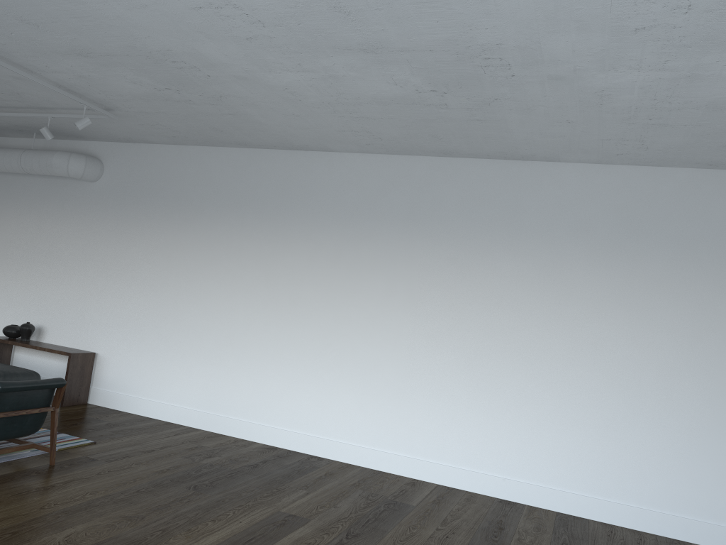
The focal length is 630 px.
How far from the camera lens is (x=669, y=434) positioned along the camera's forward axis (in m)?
5.47

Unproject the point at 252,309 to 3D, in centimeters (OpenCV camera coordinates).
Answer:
(-122, 41, 698)

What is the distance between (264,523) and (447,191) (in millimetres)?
3584

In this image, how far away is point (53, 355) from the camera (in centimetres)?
787

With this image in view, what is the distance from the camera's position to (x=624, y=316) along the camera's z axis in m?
5.69

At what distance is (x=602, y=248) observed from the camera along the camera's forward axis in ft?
19.1

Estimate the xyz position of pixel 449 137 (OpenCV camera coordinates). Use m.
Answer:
(0.79, -1.23, 5.71)

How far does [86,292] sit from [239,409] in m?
2.59

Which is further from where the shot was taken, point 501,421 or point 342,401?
point 342,401

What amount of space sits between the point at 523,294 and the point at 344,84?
266 cm

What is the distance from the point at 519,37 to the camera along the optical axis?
3.58 m

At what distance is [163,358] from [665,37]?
601 centimetres

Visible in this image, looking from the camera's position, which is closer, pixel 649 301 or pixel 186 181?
pixel 649 301

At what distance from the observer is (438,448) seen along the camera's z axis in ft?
20.1

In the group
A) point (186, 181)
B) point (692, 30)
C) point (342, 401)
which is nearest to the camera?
point (692, 30)

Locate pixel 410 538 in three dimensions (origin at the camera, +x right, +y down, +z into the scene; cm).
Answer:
(34, 190, 450)

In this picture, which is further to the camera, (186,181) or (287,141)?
(186,181)

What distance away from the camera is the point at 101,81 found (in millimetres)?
5493

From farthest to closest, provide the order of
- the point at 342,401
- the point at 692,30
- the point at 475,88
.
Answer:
the point at 342,401 > the point at 475,88 > the point at 692,30

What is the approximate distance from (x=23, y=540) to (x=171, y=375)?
368 cm

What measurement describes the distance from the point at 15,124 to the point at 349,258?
4529mm

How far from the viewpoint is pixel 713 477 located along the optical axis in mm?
5325

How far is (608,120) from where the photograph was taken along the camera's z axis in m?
4.73
